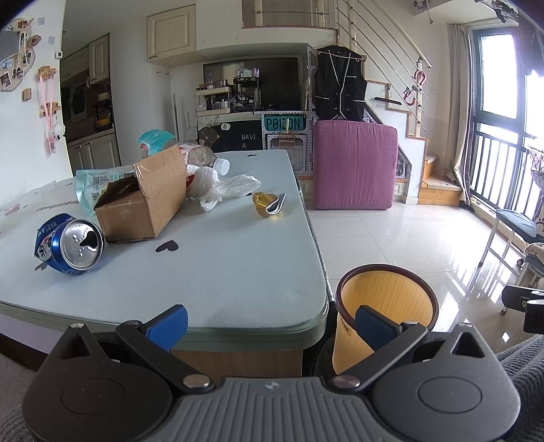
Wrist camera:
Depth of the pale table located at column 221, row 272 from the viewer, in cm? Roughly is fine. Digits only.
21

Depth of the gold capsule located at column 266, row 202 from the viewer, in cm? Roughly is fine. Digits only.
31

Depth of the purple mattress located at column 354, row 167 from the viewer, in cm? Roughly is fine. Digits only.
195

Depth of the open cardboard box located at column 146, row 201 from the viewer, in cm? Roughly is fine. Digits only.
25

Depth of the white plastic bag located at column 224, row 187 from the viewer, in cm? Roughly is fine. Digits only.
35

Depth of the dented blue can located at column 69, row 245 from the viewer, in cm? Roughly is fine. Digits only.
21

